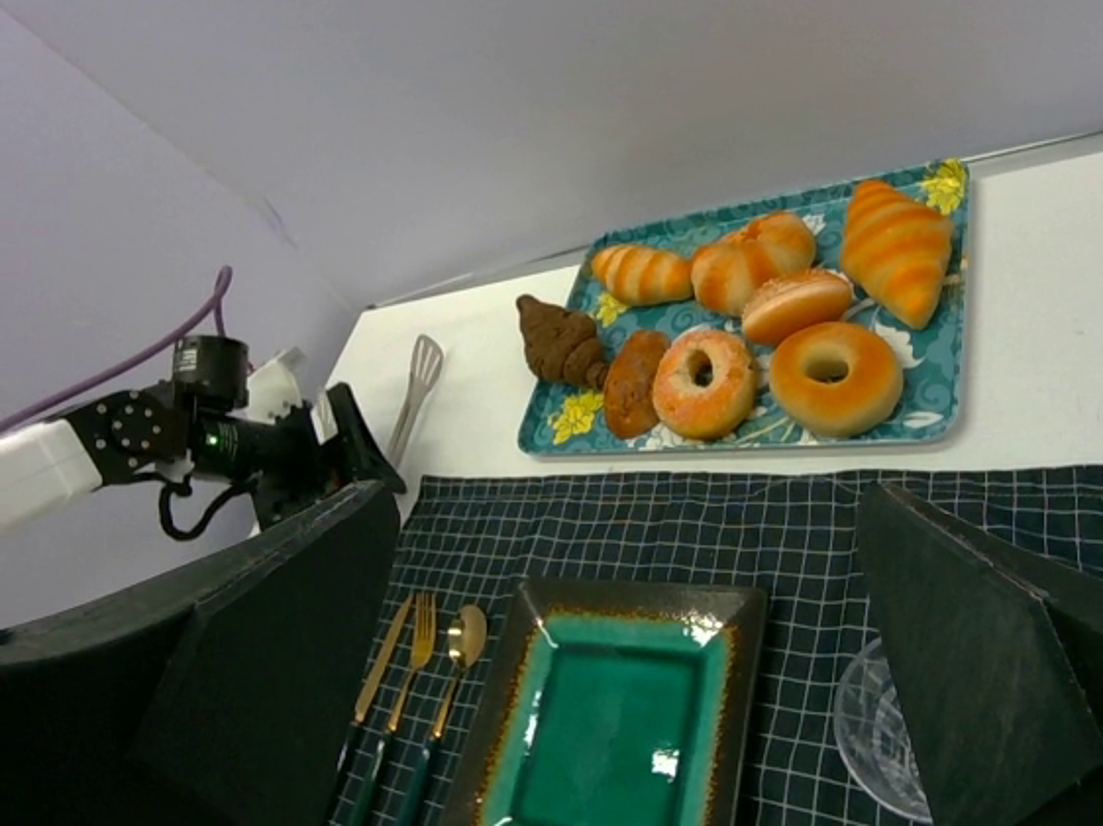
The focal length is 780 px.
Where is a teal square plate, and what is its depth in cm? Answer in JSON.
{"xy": [603, 746], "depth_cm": 49.7}
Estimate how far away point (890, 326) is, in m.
0.569
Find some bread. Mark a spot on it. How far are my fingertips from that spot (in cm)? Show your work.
Where the fingertips would meet: pixel (621, 497), depth ≈ 14.9 cm
Bread: pixel (895, 244), depth ≈ 56.0 cm
Forward = object depth - fingertip depth = 56.0 - 14.9 = 41.1 cm
Right of the fingertips ≈ 19.9 cm
Down from the fingertips ≈ -12.6 cm
Total distance = sqrt(forward^2 + right^2 + down^2) = sqrt(41.1^2 + 19.9^2 + (-12.6)^2) = 47.4 cm
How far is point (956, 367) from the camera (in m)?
0.522
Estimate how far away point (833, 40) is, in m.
0.591
